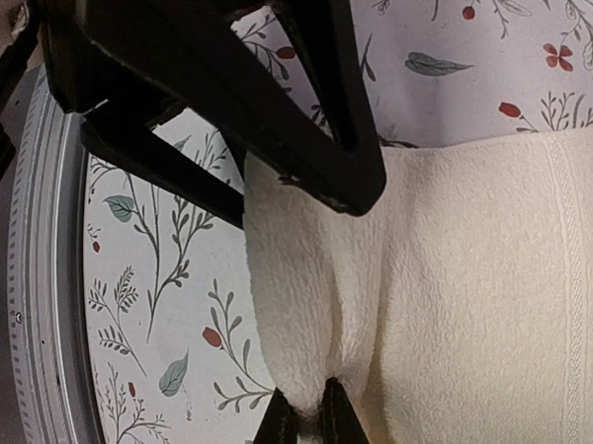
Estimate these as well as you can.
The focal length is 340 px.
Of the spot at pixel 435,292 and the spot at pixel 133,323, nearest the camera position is the spot at pixel 435,292.
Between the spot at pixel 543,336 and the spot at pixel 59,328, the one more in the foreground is the spot at pixel 543,336.
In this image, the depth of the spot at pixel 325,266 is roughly 9.0 cm.
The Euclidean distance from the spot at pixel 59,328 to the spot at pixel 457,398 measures 24.6 cm.
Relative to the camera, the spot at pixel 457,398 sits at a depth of 8.5 cm.
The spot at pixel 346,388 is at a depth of 9.1 cm.
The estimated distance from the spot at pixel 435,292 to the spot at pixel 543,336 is 3.7 cm.
